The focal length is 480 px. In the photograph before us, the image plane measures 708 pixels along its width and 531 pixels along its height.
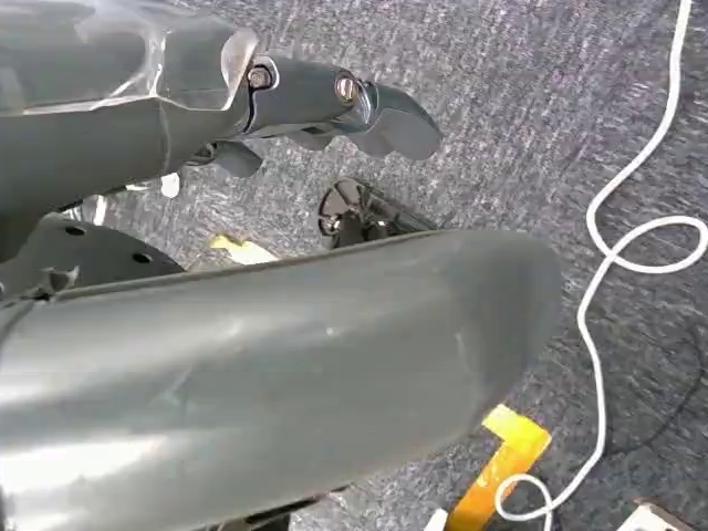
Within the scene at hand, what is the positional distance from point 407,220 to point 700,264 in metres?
0.326

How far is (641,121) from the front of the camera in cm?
54.2

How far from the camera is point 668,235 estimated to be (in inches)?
21.63

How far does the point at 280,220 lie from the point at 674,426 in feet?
1.905

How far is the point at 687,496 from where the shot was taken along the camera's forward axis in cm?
59.0

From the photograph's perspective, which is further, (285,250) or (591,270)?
(285,250)

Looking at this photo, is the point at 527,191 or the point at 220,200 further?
the point at 220,200

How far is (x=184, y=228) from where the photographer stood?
2.812ft

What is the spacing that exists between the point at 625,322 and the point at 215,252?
0.619 metres

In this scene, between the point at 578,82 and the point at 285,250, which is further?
the point at 285,250

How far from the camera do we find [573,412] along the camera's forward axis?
0.628 meters

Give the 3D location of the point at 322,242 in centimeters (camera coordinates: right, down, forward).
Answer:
(-5.0, -3.5, 74.1)

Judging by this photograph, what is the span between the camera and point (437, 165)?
2.108 ft

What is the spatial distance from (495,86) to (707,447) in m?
0.480

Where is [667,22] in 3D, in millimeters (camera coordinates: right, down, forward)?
(318, -248, 516)

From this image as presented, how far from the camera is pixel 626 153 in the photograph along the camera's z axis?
1.815ft

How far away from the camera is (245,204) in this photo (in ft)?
2.588

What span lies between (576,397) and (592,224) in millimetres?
218

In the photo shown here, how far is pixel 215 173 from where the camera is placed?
0.801 metres

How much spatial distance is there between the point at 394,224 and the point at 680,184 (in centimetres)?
31.8

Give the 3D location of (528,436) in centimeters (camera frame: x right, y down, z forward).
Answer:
(23.0, 22.8, 65.8)
